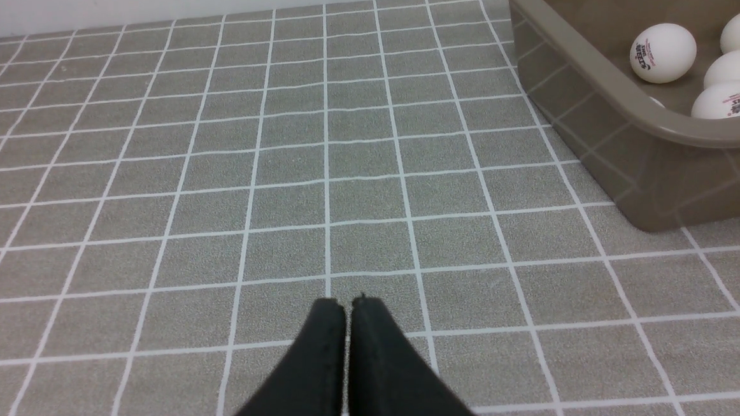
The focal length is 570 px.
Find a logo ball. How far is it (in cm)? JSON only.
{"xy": [662, 52], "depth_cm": 37.8}
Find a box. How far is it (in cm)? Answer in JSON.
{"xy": [568, 50], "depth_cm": 27.9}
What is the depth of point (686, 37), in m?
0.376
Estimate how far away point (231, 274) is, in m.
0.306
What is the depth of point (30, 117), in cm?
44.1
